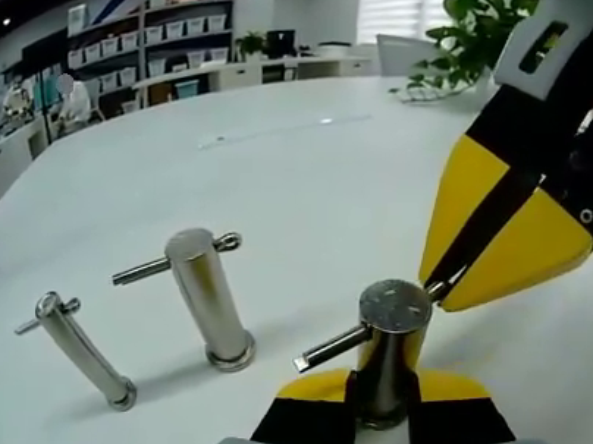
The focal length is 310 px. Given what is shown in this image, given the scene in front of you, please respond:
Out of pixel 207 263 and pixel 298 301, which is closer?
pixel 207 263

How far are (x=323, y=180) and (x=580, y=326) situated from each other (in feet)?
0.806

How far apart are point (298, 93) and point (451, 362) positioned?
78.3 cm

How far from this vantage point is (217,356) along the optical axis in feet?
0.435

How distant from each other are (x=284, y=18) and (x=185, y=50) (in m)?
1.721

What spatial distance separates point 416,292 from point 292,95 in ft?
2.414

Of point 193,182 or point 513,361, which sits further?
point 193,182

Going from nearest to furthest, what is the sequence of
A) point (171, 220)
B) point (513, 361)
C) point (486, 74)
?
point (513, 361) < point (171, 220) < point (486, 74)

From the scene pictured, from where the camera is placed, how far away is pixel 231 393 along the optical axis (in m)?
0.123

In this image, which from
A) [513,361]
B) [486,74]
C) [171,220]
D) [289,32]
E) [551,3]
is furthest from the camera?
[289,32]

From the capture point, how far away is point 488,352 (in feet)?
0.396

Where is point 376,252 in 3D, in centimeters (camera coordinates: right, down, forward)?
(5.2, 2.0, 19.7)

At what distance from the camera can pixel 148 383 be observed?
0.127m

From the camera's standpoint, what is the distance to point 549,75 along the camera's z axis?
0.061 meters

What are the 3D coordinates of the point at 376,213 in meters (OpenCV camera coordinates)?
(0.063, -0.007, 0.239)

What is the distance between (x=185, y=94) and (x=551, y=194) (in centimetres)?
495.0

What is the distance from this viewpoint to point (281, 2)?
4.390 metres

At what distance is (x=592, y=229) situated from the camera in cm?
5.0

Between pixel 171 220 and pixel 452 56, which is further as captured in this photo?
pixel 452 56

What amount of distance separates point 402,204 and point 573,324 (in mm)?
165

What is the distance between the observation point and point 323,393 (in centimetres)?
8.3

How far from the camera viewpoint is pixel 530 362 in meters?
0.109

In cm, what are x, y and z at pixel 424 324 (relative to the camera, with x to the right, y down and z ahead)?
(3.3, 2.7, 7.3)
